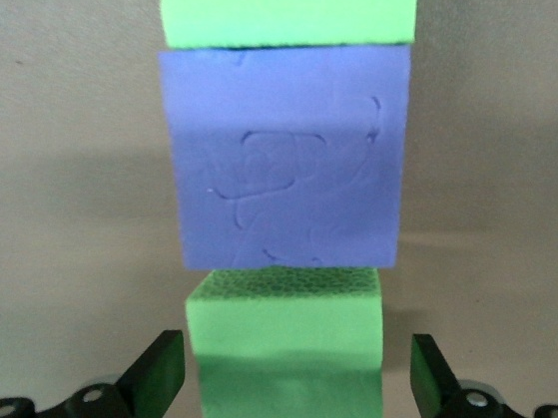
Question: How far away is the light green cube near (284, 357) from the hand's fingertips? No need to be exact.
Answer: 5 centimetres

